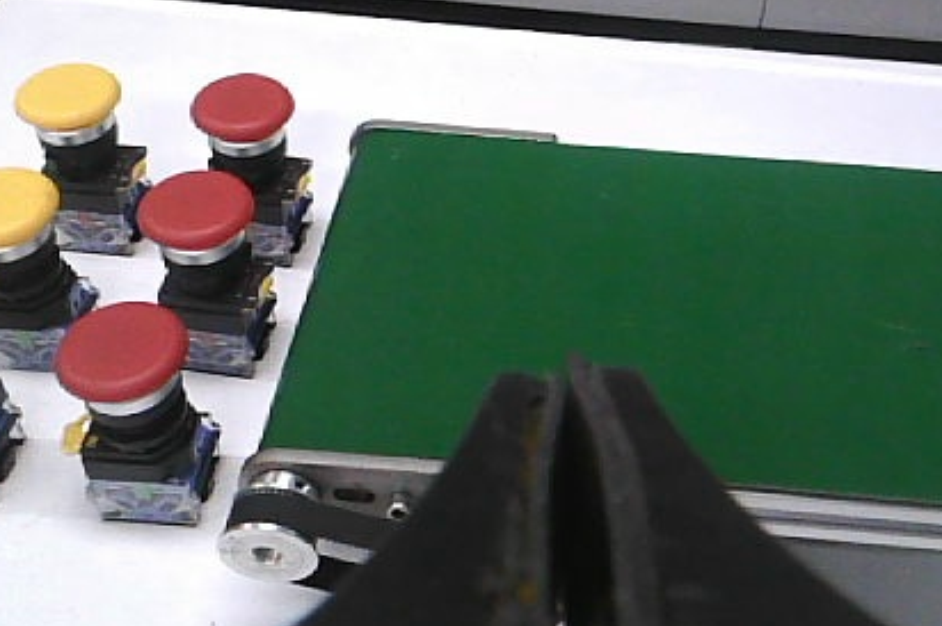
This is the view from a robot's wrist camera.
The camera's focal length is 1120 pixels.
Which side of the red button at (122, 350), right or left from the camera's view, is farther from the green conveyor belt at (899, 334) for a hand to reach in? left
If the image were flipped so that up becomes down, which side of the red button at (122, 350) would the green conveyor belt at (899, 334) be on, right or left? right
